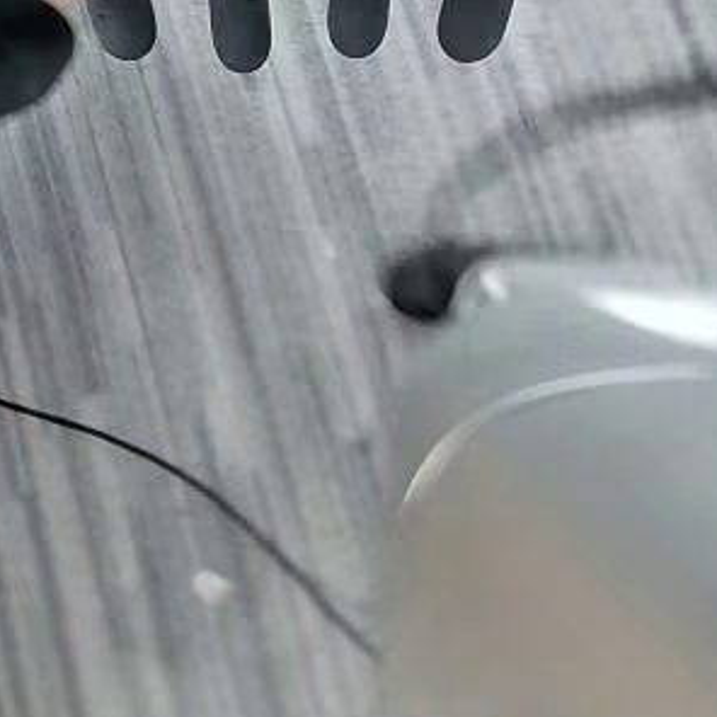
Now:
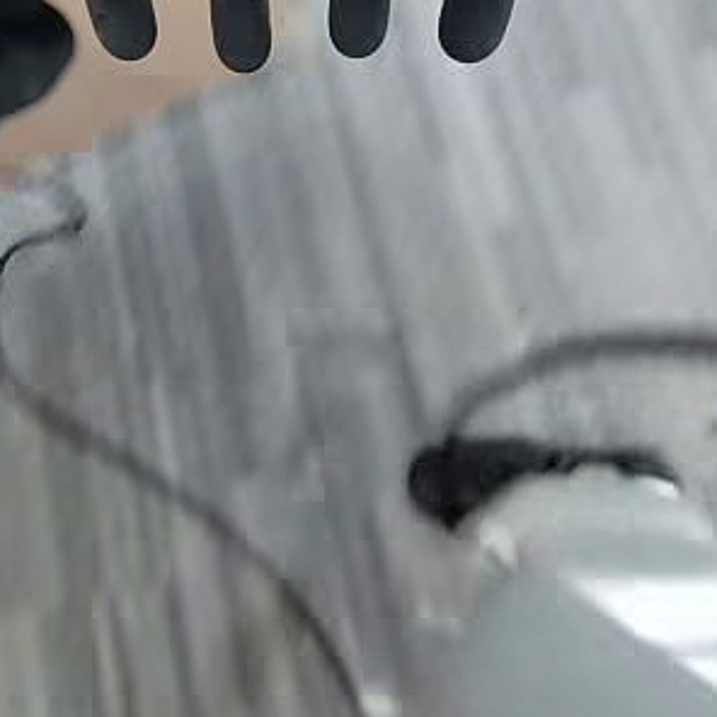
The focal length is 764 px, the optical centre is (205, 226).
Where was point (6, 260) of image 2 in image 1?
out of view
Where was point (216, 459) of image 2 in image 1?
[70, 376]
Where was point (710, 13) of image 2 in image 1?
out of view
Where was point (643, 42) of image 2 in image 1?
out of view
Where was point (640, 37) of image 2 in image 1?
out of view
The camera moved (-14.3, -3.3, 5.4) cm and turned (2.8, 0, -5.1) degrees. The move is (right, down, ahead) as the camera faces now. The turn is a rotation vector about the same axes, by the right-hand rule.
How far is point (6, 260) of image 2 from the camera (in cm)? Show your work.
In image 1: out of view, so can't triangulate
Depth ~ 71.4 cm
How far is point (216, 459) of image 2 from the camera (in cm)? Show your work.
In image 1: (70, 376)
Lens distortion: small
Without the rotation = (70, 376) rotated by (-2.8, 0, 5.1) degrees = (54, 402)
Parallax in x = 54 - 216 = -162 px
Pixels from centre = 54 - 205 = -151 px
Depth = (focal length * move right - pixels from centre * move ahead) / parallax = (764 * (-14.3) - (-151) * 5.4) / (-162) = (-10925.2 - (-815.4)) / (-162) = -10109.8 / (-162) = 62.4 cm
